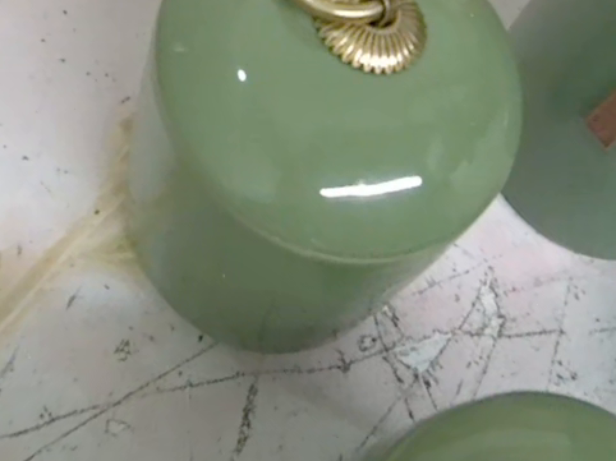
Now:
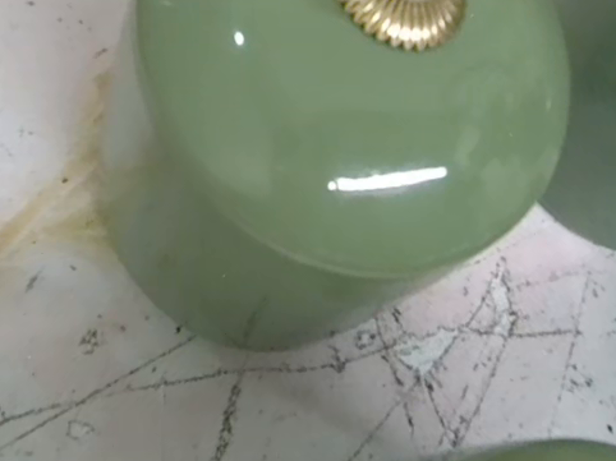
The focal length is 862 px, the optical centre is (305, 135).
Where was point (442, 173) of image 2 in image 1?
[417, 178]
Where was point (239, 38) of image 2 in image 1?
[241, 75]
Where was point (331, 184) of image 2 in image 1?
[323, 191]
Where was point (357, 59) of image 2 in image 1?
[337, 85]
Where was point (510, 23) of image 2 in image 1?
[465, 48]
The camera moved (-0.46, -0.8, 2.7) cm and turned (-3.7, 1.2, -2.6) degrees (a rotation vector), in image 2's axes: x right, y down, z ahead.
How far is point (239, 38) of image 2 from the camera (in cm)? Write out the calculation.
Match in image 1: (241, 75)
Lens distortion: small, but non-square pixels can throw off triangulation
Depth ~ 12.4 cm
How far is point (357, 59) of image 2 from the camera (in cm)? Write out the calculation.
Match in image 1: (337, 85)
Lens distortion: small
Corrected for the turn = (337, 85) rotated by (3.7, -1.2, 2.6) degrees = (323, 30)
Parallax in x = 323 - 357 = -34 px
Pixels from centre = 323 - 305 = 18 px
Depth = (focal length * move right - pixels from centre * move ahead) / parallax = (862 * (-0.46) - 18 * 2.7) / (-34) = (-396.52 - 48.6) / (-34) = -445.12 / (-34) = 13.1 cm
